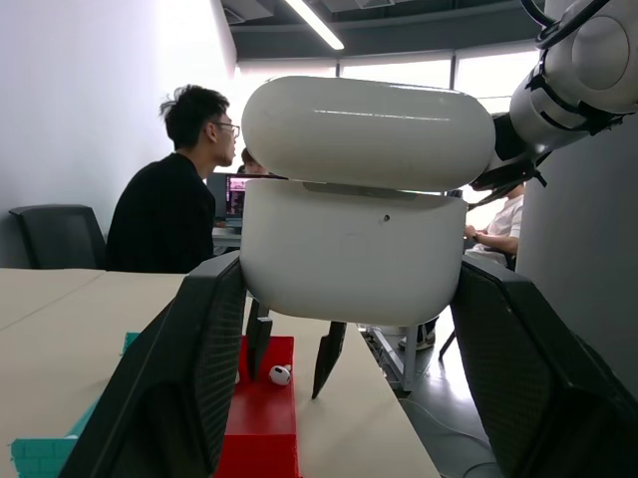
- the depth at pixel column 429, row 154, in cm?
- 7.6 centimeters.
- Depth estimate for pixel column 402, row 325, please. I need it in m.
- 0.088 meters.
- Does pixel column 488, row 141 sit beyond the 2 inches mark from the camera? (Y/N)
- Y.
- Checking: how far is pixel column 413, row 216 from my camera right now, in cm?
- 8.5 centimeters.
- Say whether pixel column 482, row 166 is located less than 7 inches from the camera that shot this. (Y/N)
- Y.
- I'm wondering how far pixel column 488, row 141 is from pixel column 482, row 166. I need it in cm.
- 0.5 centimeters.
